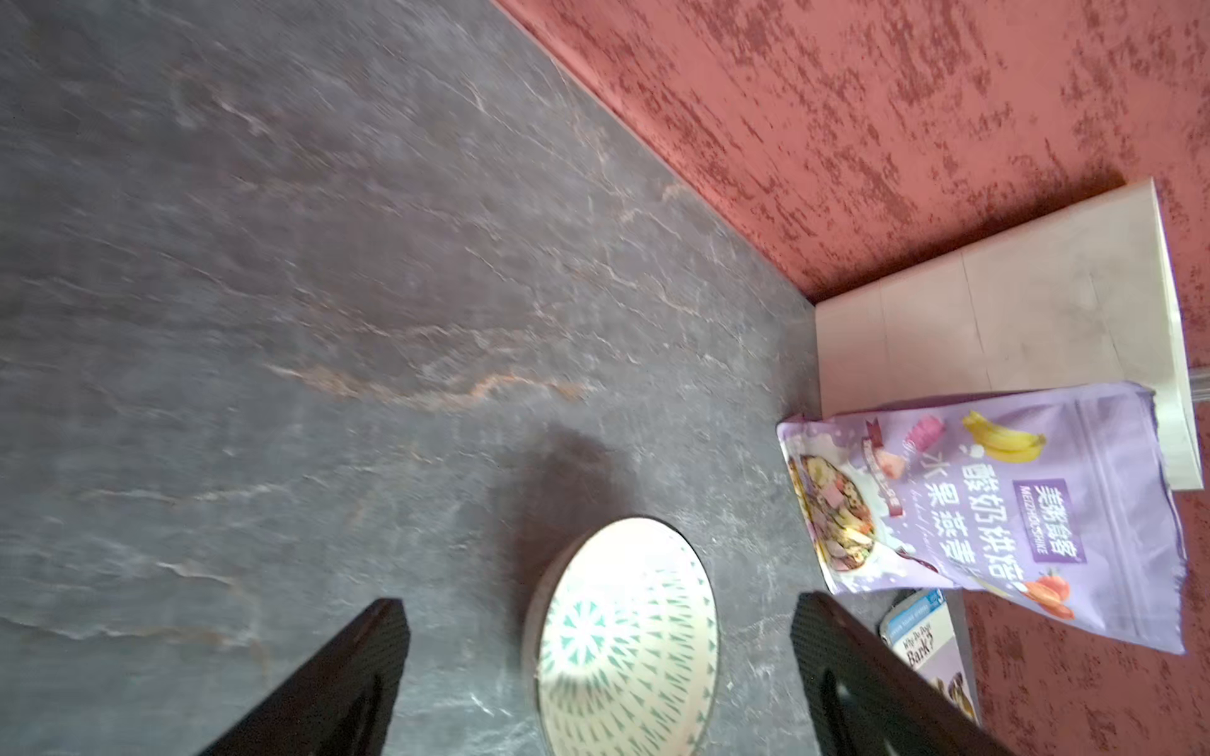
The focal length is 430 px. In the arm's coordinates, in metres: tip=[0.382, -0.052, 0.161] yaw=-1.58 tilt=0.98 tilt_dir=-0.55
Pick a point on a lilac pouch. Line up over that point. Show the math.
Lilac pouch: at (1010, 497)
Spot straight below the gripper: (412, 570)
Offset right in the image ≈ 0.353 m
Offset up in the image ≈ 0.035 m
Image right, in the arm's axes = (cos(yaw), sin(yaw)) = (cos(-1.58), sin(-1.58)) = (-0.009, -1.000)
Image up, in the arm's axes = (-sin(yaw), cos(yaw)) = (1.000, -0.009)
Move = offset right × image right + offset up × image up = 0.353 × (-0.009, -1.000) + 0.035 × (1.000, -0.009) = (0.032, -0.353) m
New position = tip + move = (0.382, -0.052) + (0.032, -0.353) = (0.414, -0.405) m
Length of the move = √(0.032² + (-0.353)²) = 0.354 m
Lined up to begin with (within 0.02 m)? 0.354 ≥ 0.02, so no
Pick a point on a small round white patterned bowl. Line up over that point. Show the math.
Small round white patterned bowl: at (628, 641)
Spot straight below the gripper: (412, 570)
Offset right in the image ≈ 0.127 m
Offset up in the image ≈ -0.044 m
Image right, in the arm's axes = (cos(yaw), sin(yaw)) = (cos(-1.58), sin(-1.58)) = (-0.009, -1.000)
Image up, in the arm's axes = (-sin(yaw), cos(yaw)) = (1.000, -0.009)
Move = offset right × image right + offset up × image up = 0.127 × (-0.009, -1.000) + (-0.044) × (1.000, -0.009) = (-0.045, -0.127) m
New position = tip + move = (0.382, -0.052) + (-0.045, -0.127) = (0.337, -0.179) m
Length of the move = √((-0.045)² + (-0.127)²) = 0.135 m
Lined up to begin with (within 0.02 m)? 0.135 ≥ 0.02, so no
